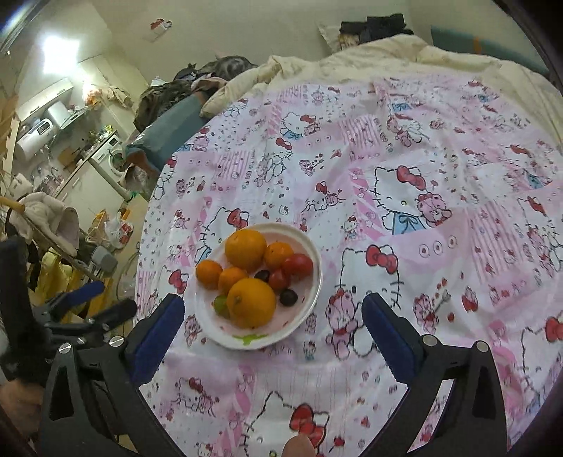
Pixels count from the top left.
> Nearer to camera: the surface at <332, 96>, or the surface at <373, 317>?
a. the surface at <332, 96>
b. the surface at <373, 317>
b
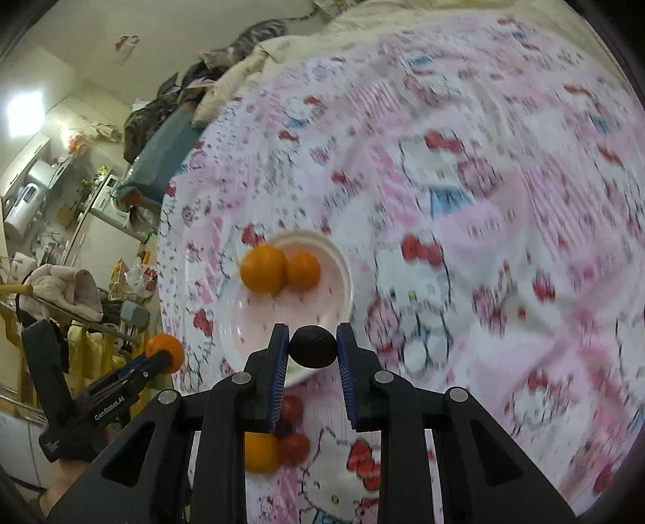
> Nearer to camera: the surface at <323, 260>, or the surface at <156, 150>?
a. the surface at <323, 260>
b. the surface at <156, 150>
a
